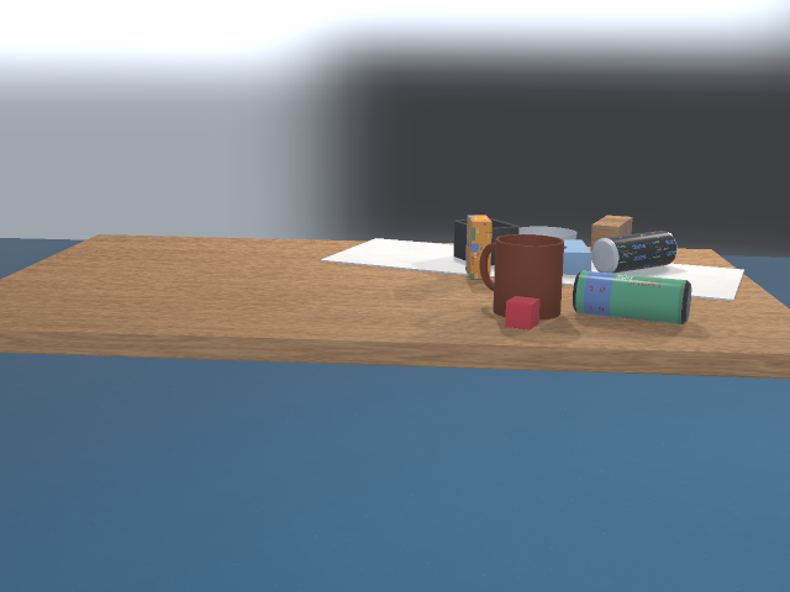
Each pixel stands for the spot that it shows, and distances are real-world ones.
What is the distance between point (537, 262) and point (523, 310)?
Around 6.6 cm
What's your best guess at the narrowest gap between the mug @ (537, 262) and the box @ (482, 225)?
Around 11.6 cm
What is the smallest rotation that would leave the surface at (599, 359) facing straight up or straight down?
Around 90 deg
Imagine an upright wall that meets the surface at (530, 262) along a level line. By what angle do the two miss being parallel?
Around 0 deg
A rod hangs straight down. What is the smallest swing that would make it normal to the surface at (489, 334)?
Around 0 deg
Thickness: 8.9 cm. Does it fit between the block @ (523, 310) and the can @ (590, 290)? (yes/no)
No
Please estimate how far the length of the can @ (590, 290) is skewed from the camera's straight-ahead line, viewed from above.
Around 67 deg
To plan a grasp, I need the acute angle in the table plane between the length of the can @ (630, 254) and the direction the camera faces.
Around 56 deg
